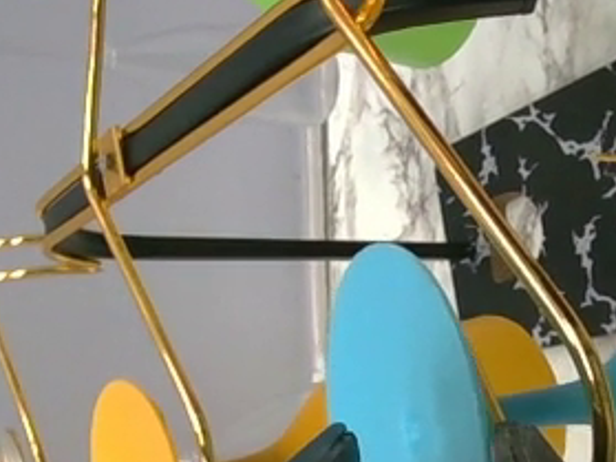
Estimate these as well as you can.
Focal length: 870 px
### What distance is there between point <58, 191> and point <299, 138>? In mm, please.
I'd say 406 mm.

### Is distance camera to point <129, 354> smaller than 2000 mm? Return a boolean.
true

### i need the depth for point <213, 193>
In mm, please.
Point <213, 193> sits about 707 mm away.

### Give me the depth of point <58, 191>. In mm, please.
It's about 352 mm away.

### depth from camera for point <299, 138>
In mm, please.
744 mm or so.

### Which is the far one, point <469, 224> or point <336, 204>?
My answer is point <336, 204>.

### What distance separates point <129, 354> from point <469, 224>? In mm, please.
Close to 280 mm.

